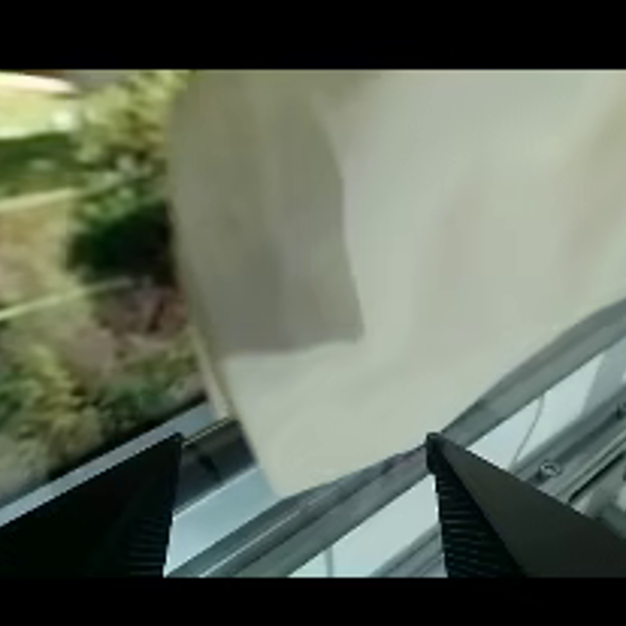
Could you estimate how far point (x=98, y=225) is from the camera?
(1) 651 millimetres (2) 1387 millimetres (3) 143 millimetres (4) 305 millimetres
(3)
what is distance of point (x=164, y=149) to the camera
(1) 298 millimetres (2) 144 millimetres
(2)
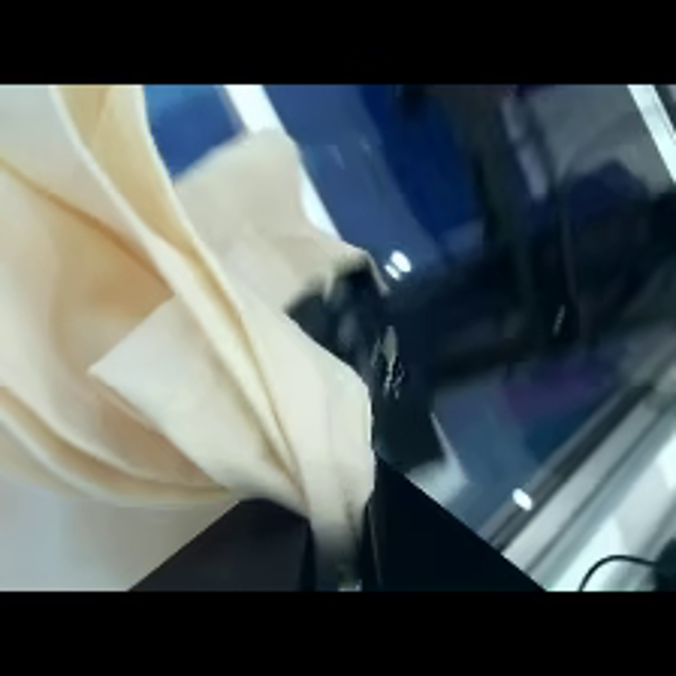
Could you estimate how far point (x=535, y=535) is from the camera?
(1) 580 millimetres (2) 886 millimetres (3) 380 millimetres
(1)
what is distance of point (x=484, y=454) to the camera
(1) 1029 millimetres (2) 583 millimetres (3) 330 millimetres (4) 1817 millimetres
(2)
